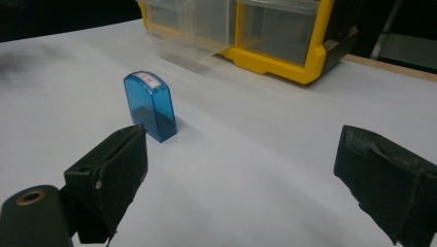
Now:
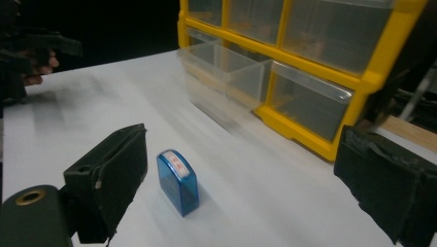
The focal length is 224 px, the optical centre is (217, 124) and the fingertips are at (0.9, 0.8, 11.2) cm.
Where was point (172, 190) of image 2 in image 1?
[147, 118]
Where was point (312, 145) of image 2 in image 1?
[286, 73]
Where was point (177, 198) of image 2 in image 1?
[153, 125]
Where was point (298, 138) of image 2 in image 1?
[271, 70]
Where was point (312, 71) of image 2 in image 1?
out of view
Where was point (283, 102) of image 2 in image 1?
[253, 43]
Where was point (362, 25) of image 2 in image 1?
out of view
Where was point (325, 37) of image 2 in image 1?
out of view
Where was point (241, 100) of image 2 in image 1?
[210, 48]
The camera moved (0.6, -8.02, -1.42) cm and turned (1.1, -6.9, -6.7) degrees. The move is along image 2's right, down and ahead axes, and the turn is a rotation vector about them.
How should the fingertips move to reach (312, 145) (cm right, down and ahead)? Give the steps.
Same point in image 1: (286, 73)
Lens distortion: small
With the camera's turn undone = (286, 73) rotated by (-1.1, 6.9, 6.7) degrees = (322, 86)
Disparity in y = 86 - 145 = -59 px
Pixels from centre = 86 - 124 = -38 px
Depth = (focal length · move down - pixels from centre · move ahead) / disparity = (224 · (-8.02) - (-38) · (-1.42)) / (-59) = (-1796.48 - 53.96) / (-59) = -1850.44 / (-59) = 31.4 cm
Right of the camera = (x - centre x) · depth / focal length = (312 - 217) · 31.4 / 224 = 13.3 cm
Down from the camera = (y - centre y) · depth / focal length = (145 - 124) · 31.4 / 224 = 2.9 cm
From the fingertips = (right, down, depth) - fingertips = (13.3, 2.9, 31.4) - (0.9, 0.8, 11.2) = (12.4, 2.1, 20.2) cm
Between the fingers? no
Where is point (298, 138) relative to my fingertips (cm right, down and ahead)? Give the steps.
Same point in image 1: (271, 70)
Lens distortion: small
With the camera's turn undone = (271, 70) rotated by (-1.1, 6.9, 6.7) degrees = (306, 81)
Disparity in y = 81 - 138 = -57 px
Pixels from centre = 81 - 124 = -43 px
Depth = (focal length · move down - pixels from centre · move ahead) / disparity = (224 · (-8.02) - (-43) · (-1.42)) / (-57) = (-1796.48 - 61.06) / (-57) = -1857.54 / (-57) = 32.6 cm
Right of the camera = (x - centre x) · depth / focal length = (298 - 217) · 32.6 / 224 = 11.8 cm
Down from the camera = (y - centre y) · depth / focal length = (138 - 124) · 32.6 / 224 = 2.0 cm
From the fingertips = (right, down, depth) - fingertips = (11.8, 2.0, 32.6) - (0.9, 0.8, 11.2) = (10.9, 1.2, 21.4) cm
Between the fingers? no
